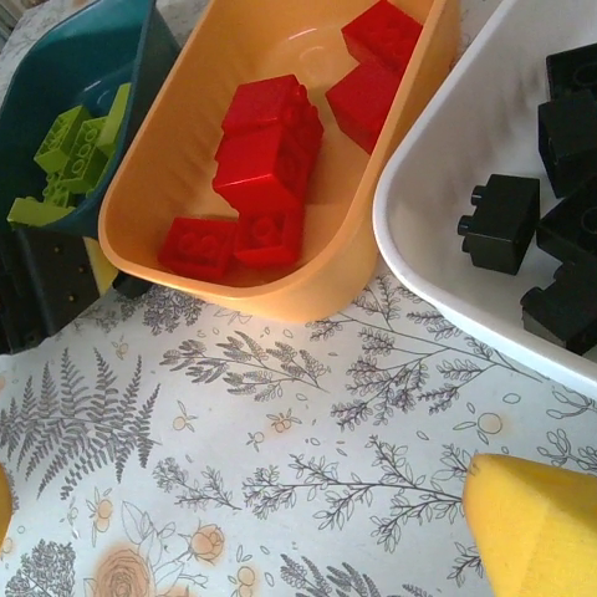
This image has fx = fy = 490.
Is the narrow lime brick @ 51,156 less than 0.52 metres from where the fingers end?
Yes

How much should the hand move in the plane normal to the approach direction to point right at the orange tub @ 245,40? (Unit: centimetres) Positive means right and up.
[1, 9]

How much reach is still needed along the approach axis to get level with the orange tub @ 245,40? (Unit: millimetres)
320

